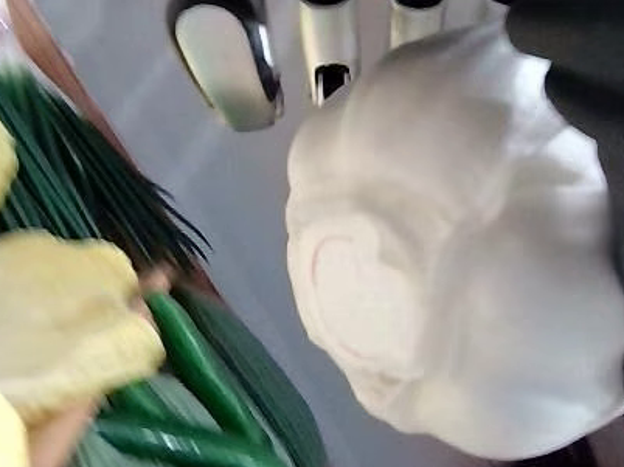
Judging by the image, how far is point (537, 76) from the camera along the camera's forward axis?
0.077 meters

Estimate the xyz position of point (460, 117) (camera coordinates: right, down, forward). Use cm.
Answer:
(2.7, -2.1, 8.1)

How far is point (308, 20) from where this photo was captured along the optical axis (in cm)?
13.5

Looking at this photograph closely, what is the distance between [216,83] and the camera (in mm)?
116

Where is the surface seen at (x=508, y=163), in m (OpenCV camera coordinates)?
(0.034, -0.012, 0.077)

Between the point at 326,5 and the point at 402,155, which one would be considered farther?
the point at 326,5

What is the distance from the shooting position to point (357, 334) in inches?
3.71

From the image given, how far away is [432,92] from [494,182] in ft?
0.068

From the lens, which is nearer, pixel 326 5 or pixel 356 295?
pixel 356 295

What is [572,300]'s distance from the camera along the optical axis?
0.072 meters

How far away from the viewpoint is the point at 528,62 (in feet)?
0.257

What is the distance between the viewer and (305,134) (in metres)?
0.100

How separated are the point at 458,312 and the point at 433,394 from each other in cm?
1.8

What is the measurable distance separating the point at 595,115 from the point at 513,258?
2.7cm

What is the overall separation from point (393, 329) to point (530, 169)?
39 mm

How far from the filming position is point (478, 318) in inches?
3.09

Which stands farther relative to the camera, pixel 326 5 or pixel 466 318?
pixel 326 5

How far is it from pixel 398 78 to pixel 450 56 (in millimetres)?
11

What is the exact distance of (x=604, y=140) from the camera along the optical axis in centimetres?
5.8

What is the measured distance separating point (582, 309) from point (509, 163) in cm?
2.7

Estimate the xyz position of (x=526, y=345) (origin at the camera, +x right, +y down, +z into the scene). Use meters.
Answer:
(0.036, 0.019, 0.075)
